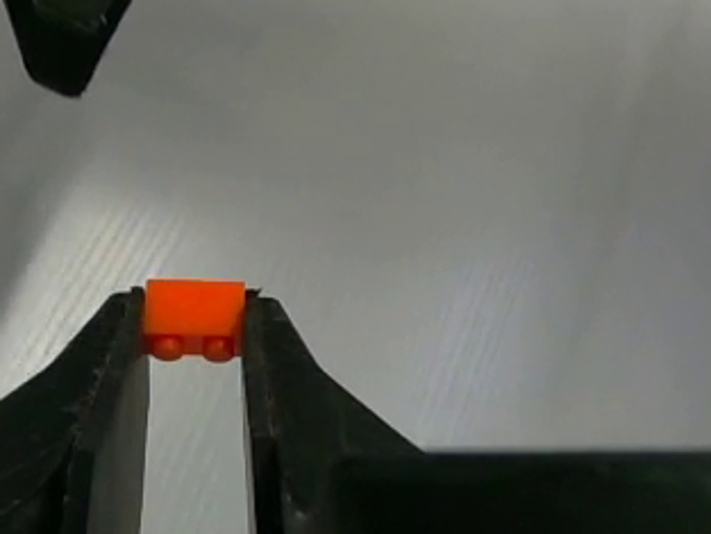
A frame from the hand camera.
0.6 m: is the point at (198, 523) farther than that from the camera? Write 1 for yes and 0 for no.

0

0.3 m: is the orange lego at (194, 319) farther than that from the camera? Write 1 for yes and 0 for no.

0

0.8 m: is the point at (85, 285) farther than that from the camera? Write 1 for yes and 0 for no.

0

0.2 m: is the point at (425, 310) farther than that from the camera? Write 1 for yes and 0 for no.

1

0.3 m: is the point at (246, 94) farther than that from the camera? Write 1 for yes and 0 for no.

1

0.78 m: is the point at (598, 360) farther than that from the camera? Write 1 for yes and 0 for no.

0

